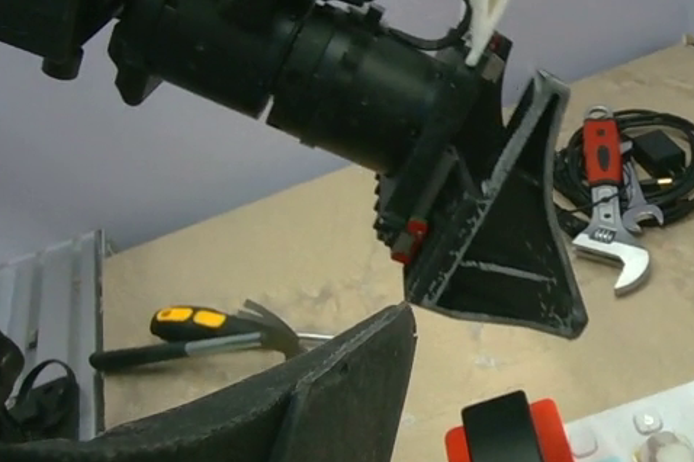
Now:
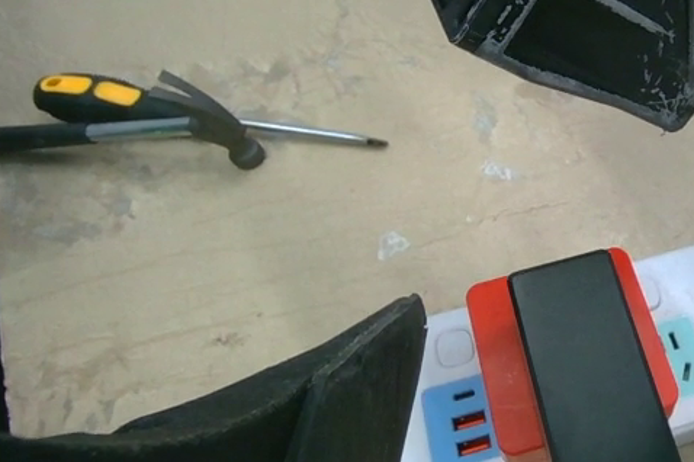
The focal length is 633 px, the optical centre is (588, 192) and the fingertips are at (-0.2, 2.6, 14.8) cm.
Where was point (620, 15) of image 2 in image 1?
[512, 275]
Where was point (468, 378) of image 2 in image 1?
out of view
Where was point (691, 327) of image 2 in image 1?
out of view
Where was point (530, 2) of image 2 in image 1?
[446, 278]
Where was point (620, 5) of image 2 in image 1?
[511, 269]
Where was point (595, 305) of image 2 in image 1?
[513, 425]
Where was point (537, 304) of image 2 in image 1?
[479, 427]
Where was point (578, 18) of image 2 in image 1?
[488, 279]
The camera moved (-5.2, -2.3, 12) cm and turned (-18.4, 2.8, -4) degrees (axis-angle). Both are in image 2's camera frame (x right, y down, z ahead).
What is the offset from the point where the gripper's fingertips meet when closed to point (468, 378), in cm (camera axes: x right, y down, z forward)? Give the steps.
Match in image 1: out of view, so can't triangulate
Depth ≈ 25.9 cm
Right of the camera = (x - centre x) · depth / focal length = (468 - 588) · 25.9 / 633 = -4.9 cm
Down from the camera = (y - centre y) · depth / focal length = (378 - 192) · 25.9 / 633 = 7.6 cm
Offset = (right, down, depth) - fingertips = (-4.9, 7.6, 25.9) - (-0.2, 2.6, 14.8) = (-4.7, 5.0, 11.1) cm
Is that point where the fingertips would close? no
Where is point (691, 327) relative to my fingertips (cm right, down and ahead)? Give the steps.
Match in image 1: out of view, so can't triangulate
Depth ≈ 27.2 cm
Right of the camera = (x - centre x) · depth / focal length = (691 - 588) · 27.2 / 633 = 4.4 cm
Down from the camera = (y - centre y) · depth / focal length = (327 - 192) · 27.2 / 633 = 5.8 cm
Offset = (right, down, depth) - fingertips = (4.4, 5.8, 27.2) - (-0.2, 2.6, 14.8) = (4.6, 3.2, 12.4) cm
Is that point where the fingertips would close? no
